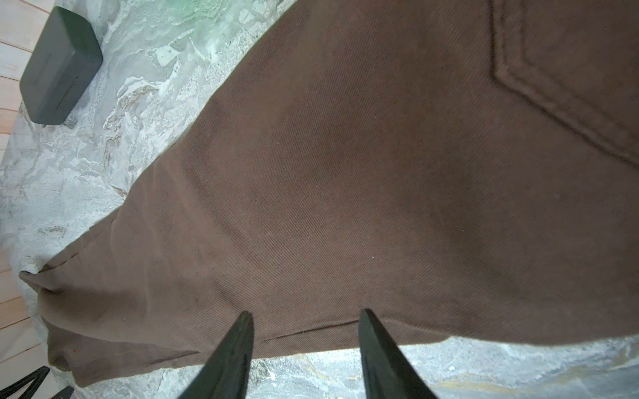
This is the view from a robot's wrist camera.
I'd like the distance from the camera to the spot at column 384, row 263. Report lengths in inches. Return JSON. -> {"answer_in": 5.9}
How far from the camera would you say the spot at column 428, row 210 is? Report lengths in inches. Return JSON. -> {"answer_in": 5.1}
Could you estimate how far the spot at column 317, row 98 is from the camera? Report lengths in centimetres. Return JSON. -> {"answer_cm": 13.9}
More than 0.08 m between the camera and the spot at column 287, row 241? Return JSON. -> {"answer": true}
